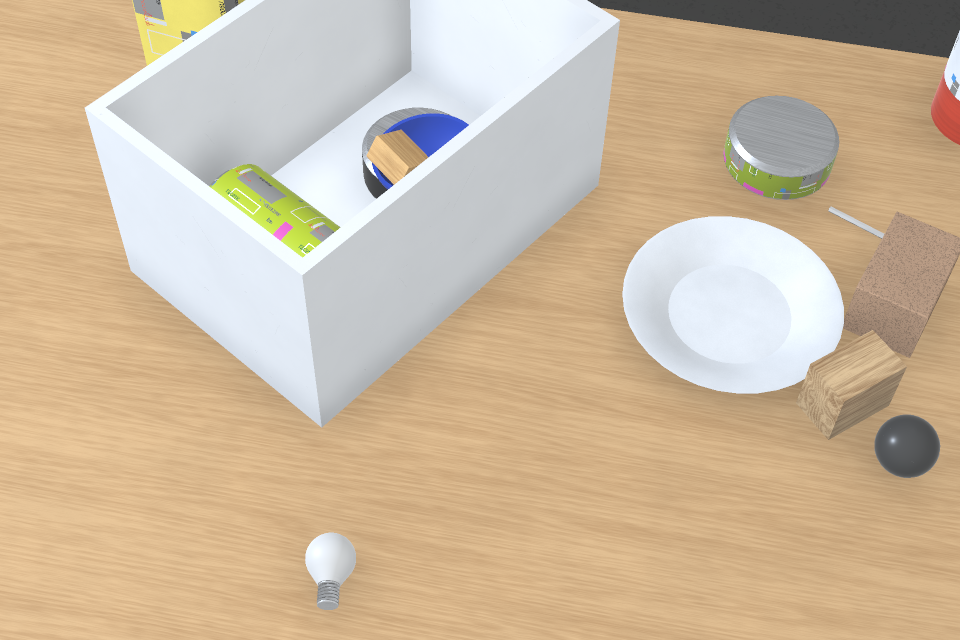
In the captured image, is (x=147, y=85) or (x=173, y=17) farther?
(x=173, y=17)

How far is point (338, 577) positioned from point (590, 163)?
377mm

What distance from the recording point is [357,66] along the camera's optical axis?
112.1cm

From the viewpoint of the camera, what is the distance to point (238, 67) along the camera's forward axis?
1.01 meters

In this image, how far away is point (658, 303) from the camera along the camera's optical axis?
104.4cm

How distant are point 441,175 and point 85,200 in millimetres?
335

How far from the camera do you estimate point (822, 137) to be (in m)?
1.11

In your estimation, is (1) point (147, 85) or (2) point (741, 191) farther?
(2) point (741, 191)

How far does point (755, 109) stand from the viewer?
1123mm

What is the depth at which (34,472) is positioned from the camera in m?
0.96

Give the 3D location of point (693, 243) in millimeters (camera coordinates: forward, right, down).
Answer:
(1071, 159, -57)

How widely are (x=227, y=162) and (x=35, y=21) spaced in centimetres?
27.9

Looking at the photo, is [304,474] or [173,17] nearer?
[304,474]

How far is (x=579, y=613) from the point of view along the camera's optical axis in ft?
2.98

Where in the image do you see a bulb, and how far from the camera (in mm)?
(330, 566), 894 mm

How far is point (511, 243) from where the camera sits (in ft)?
3.46

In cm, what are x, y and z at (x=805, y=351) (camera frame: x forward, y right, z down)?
(101.6, 23.0, 2.2)

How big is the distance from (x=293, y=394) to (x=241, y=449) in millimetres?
51
